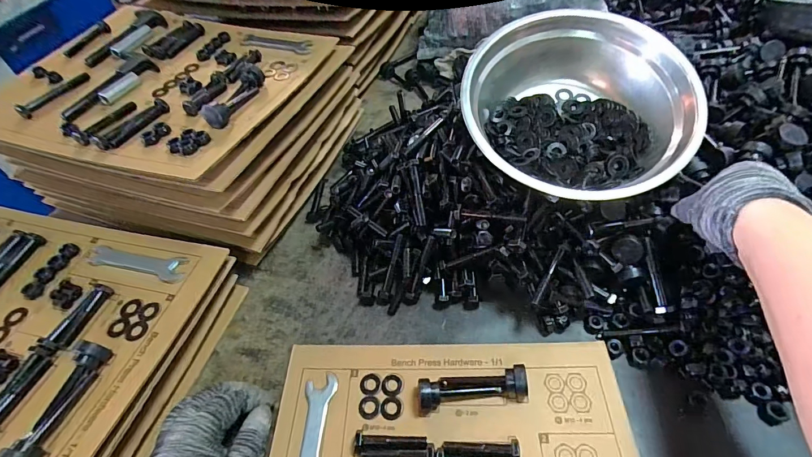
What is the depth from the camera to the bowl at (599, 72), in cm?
39.3
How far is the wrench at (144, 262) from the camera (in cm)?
41.3
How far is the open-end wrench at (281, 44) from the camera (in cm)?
54.4
